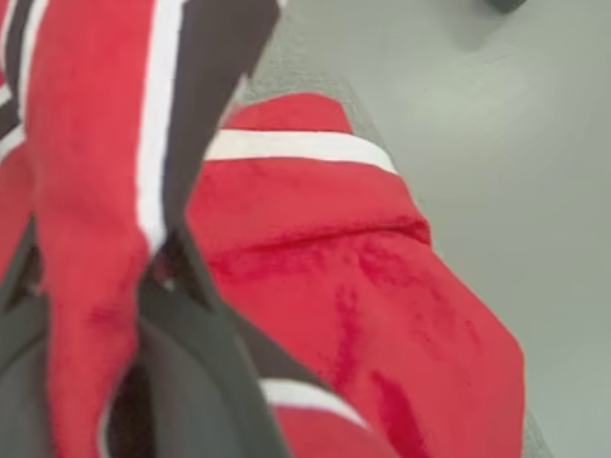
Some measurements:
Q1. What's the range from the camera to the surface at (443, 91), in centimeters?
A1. Approximately 94.6 centimeters

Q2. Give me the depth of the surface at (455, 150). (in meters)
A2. Approximately 0.915 meters

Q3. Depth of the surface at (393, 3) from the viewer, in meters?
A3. Approximately 0.947 meters

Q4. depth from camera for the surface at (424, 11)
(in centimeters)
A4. Approximately 96.8 centimeters

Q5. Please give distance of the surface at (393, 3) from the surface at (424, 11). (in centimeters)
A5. Approximately 4.2 centimeters

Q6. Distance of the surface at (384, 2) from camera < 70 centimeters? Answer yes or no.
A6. No

